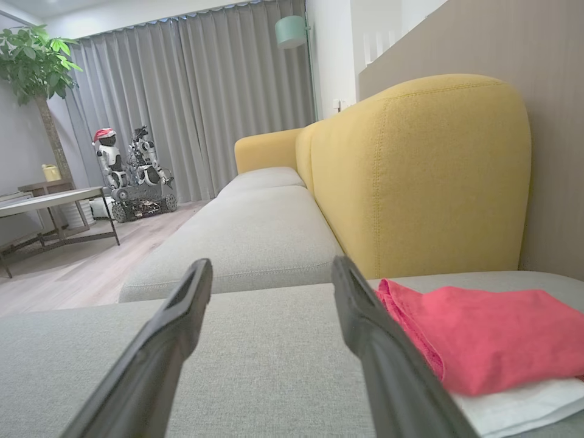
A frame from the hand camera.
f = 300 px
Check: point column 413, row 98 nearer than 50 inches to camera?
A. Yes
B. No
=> A.
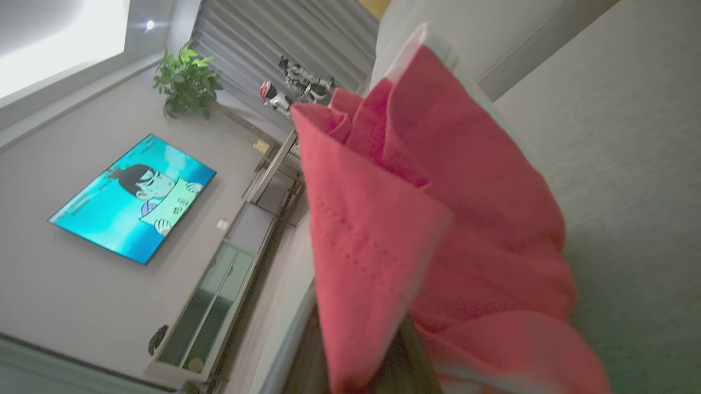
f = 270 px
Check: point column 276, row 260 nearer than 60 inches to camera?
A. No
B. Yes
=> A.
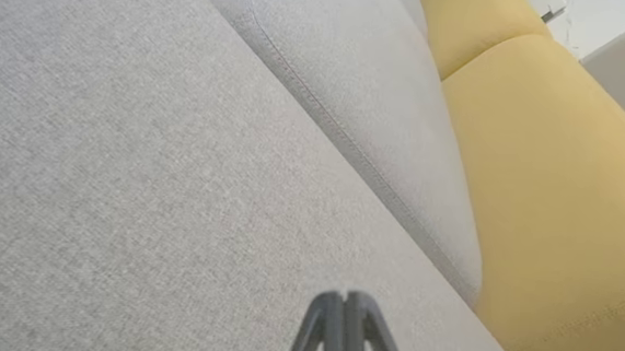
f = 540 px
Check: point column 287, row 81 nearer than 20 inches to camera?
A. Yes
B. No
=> B.
